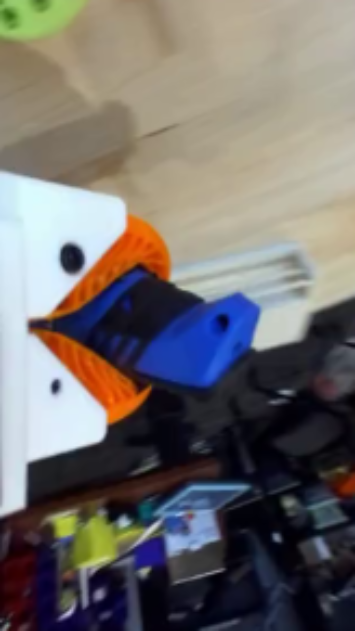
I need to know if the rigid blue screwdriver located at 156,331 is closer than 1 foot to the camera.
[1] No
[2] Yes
[2] Yes

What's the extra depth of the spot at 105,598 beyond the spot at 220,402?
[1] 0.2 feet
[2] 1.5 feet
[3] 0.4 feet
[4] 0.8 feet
[2] 1.5 feet

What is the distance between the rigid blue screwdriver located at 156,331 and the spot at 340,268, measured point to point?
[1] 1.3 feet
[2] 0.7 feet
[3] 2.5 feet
[1] 1.3 feet

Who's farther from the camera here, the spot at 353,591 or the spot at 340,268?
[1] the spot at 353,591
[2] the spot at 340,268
[1] the spot at 353,591

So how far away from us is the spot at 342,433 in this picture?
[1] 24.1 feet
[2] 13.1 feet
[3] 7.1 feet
[3] 7.1 feet

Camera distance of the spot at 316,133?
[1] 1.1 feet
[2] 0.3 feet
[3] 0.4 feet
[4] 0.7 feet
[1] 1.1 feet

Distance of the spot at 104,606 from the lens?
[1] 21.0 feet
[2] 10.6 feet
[2] 10.6 feet

